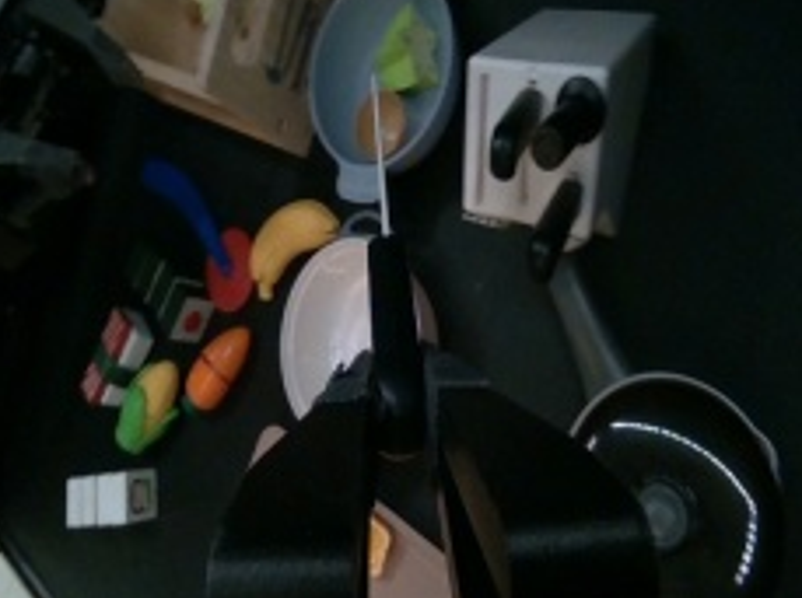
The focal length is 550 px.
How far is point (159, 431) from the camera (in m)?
0.552
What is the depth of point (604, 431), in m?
0.364
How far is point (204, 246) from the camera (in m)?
0.568
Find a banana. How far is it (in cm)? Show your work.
Position in the image: (295, 229)
Edges: (254, 271), (325, 204)
Apparent span = sqrt((325 - 254)^2 + (271 - 204)^2) = 98 px
True span: about 8.2 cm
Depth = focal length * true span / apparent span = 550 * 8.2 / 98 = 46.0 cm
